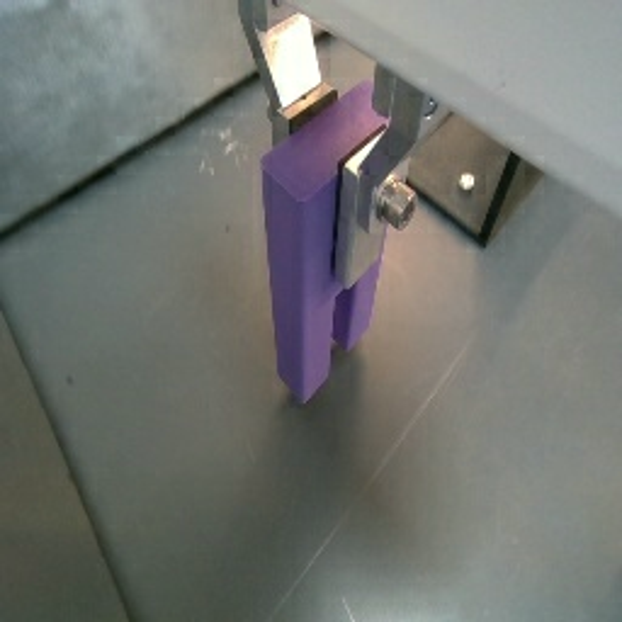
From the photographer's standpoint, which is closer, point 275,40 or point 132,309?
point 275,40

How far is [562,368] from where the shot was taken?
21.3cm

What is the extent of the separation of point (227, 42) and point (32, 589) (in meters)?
0.314

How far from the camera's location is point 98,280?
24.3 centimetres

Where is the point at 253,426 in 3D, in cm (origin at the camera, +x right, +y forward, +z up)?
(-2.6, 19.9, -4.4)

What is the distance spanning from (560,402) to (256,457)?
0.539ft

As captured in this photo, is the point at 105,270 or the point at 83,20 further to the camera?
the point at 83,20

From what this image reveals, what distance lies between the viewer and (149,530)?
6.92 inches

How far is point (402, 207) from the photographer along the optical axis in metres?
0.112

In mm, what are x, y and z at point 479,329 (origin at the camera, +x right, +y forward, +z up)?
(105, 225, -7)

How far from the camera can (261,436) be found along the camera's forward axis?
0.644 feet

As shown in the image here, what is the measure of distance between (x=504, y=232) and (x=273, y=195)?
202 millimetres

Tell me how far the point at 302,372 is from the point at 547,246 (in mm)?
192

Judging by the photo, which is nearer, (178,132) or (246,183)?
(246,183)

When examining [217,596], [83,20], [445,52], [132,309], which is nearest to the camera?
[445,52]

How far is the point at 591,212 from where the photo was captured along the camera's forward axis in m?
0.271

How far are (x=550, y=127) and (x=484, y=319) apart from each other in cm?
18.6

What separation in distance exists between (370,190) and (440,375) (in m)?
0.125

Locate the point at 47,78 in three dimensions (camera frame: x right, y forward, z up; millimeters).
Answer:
(-179, 264, 123)

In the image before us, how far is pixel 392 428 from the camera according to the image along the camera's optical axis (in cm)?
19.8

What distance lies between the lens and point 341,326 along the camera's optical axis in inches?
7.73

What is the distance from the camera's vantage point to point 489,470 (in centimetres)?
18.8

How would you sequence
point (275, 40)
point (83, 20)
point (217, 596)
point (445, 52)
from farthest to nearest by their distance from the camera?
1. point (83, 20)
2. point (217, 596)
3. point (275, 40)
4. point (445, 52)
